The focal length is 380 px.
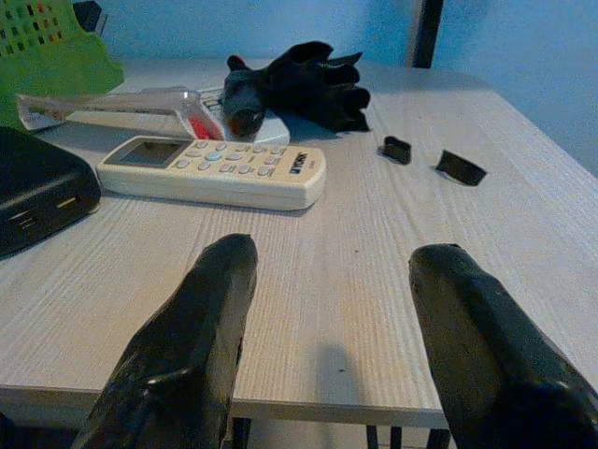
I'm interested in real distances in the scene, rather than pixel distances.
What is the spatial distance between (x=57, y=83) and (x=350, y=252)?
316 millimetres

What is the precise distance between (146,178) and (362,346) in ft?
0.545

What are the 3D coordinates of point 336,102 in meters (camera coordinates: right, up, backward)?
(0.029, 0.101, -0.299)

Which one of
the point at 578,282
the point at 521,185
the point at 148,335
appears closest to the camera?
the point at 148,335

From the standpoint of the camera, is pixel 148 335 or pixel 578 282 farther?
pixel 578 282

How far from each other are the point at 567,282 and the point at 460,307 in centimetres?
15.1

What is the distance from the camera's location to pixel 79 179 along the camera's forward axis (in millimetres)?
217

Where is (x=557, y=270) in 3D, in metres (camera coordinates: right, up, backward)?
(0.131, -0.021, -0.189)

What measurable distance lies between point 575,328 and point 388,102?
0.320m

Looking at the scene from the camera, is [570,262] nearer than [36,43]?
Yes

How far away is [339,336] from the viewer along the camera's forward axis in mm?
160

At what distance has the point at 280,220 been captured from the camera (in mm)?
226

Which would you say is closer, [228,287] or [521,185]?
[228,287]

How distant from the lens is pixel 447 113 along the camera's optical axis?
389 millimetres

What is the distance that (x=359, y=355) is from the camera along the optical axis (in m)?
0.153

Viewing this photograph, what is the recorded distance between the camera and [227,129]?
28.1 centimetres

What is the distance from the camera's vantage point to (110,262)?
197 millimetres

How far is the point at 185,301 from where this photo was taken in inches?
2.65

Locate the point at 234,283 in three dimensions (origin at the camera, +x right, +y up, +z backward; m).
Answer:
(-0.014, -0.011, -0.078)

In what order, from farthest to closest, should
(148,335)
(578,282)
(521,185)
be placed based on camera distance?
(521,185) → (578,282) → (148,335)

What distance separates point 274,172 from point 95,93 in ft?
0.915

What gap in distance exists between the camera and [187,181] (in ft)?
0.758

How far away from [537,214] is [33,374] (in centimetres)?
27.3
